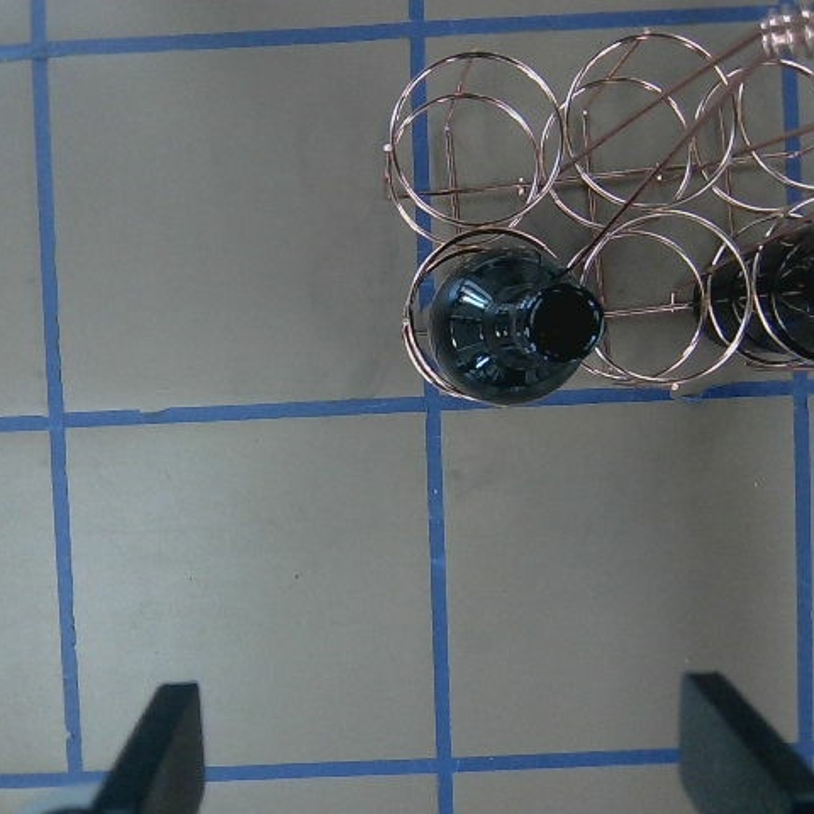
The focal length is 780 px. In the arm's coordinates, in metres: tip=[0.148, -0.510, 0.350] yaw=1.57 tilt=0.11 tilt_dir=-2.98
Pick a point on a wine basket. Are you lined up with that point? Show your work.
Wine basket: pixel (619, 256)
Going straight down, the gripper lands at: (408, 506)
Offset right in the image ≈ 0.138 m
Offset up in the image ≈ 0.159 m
Image right, in the arm's axes = (cos(yaw), sin(yaw)) = (cos(1.57), sin(1.57)) = (0.001, 1.000)
Image up, in the arm's axes = (-sin(yaw), cos(yaw)) = (-1.000, 0.001)
Move = offset right × image right + offset up × image up = 0.138 × (0.001, 1.000) + 0.159 × (-1.000, 0.001) = (-0.159, 0.138) m
Target = tip + move = (0.148, -0.510) + (-0.159, 0.138) = (-0.011, -0.372) m
Length of the move = √((-0.159)² + 0.138²) = 0.211 m
Lined up (within 0.02 m)? 0.211 ≥ 0.02, so no
